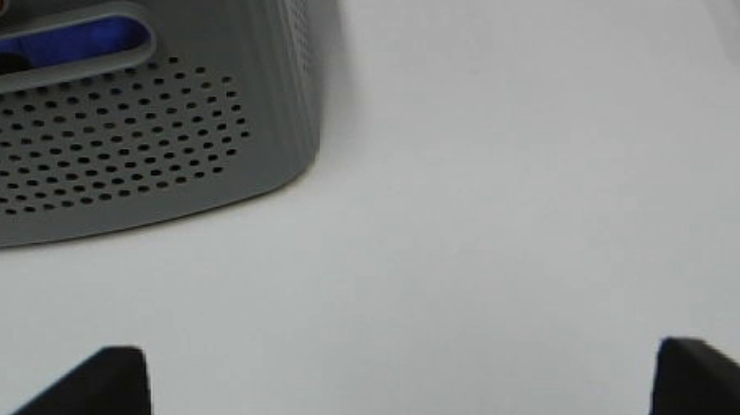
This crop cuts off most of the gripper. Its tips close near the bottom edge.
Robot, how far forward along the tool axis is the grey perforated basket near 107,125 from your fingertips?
294 mm

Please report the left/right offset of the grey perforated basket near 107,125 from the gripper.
142 mm left

